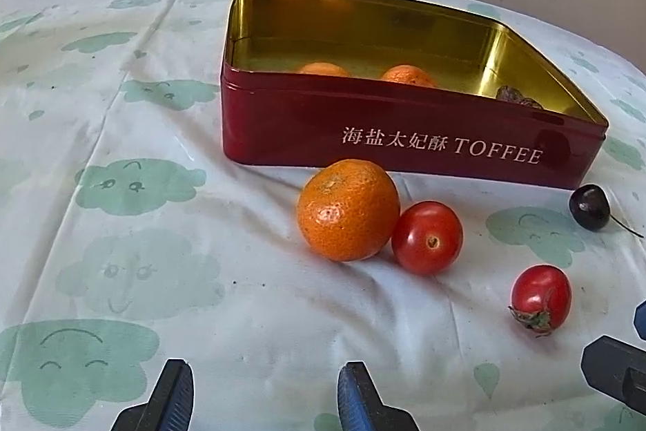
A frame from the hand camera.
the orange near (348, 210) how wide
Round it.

4 cm

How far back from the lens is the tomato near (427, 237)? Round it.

16 cm from the camera.

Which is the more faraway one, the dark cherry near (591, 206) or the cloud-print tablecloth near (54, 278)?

the dark cherry

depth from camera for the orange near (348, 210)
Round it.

15 cm.

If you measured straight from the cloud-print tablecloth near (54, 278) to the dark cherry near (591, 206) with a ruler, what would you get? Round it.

approx 28 cm

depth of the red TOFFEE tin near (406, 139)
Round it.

The red TOFFEE tin near (406, 139) sits about 20 cm away.

